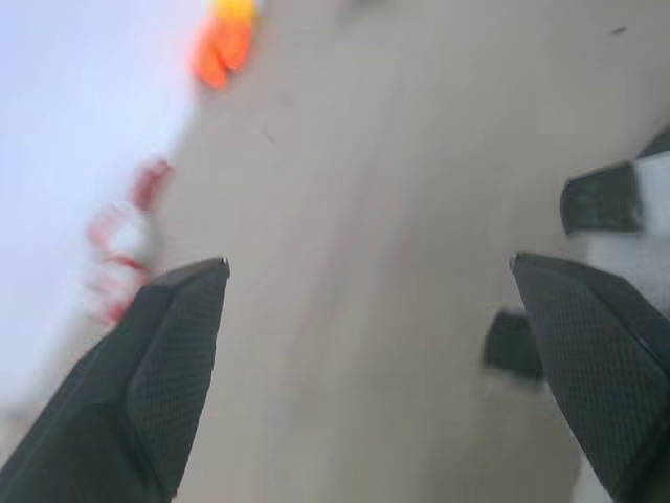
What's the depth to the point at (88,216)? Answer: 19.4 inches
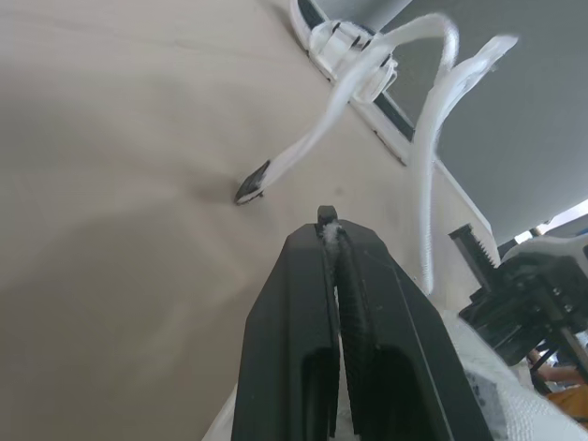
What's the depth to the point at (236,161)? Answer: 7.1 inches
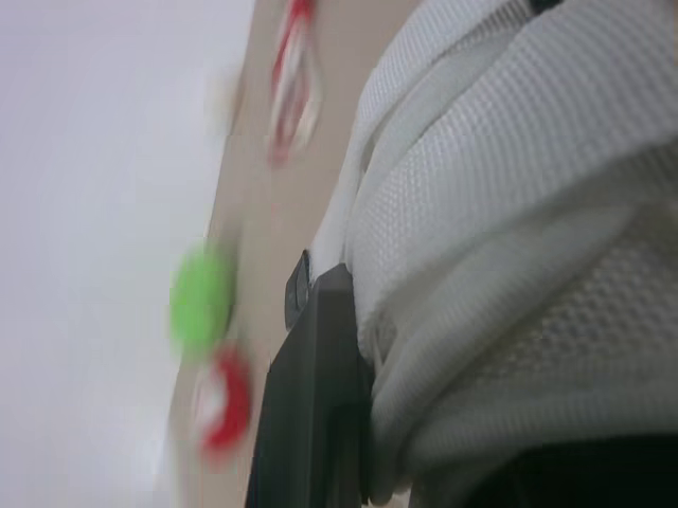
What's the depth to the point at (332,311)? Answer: 2.6 inches
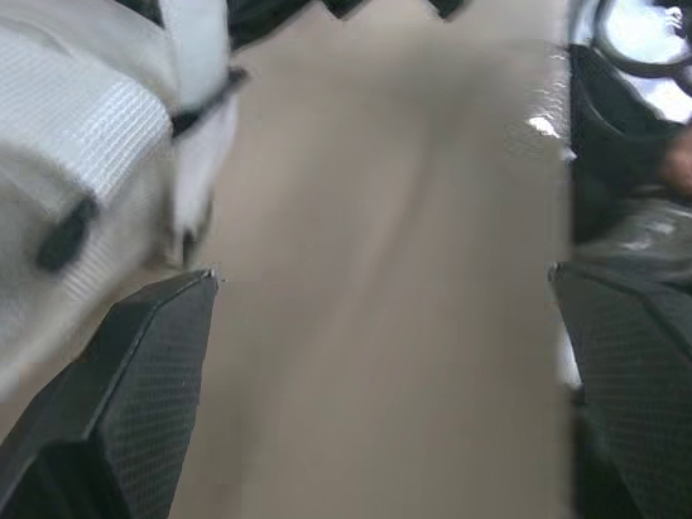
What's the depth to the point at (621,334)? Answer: 3.0 inches
